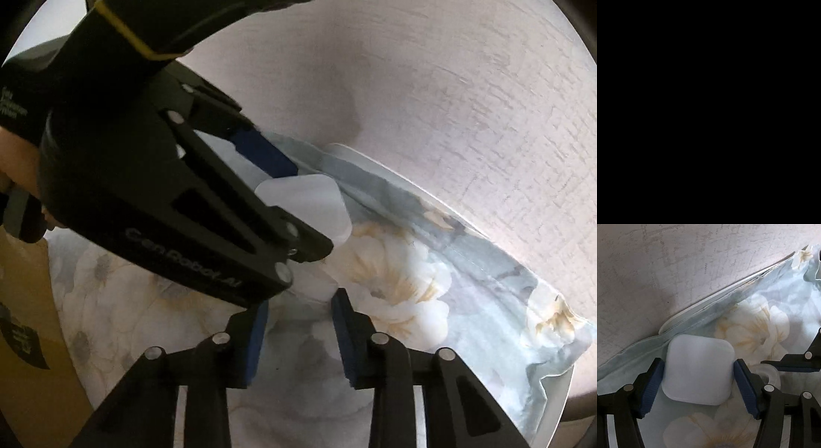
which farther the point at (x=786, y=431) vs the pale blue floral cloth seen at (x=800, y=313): the pale blue floral cloth seen at (x=800, y=313)
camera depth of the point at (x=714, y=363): 4.2 inches
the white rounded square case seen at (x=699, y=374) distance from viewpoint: 4.1 inches
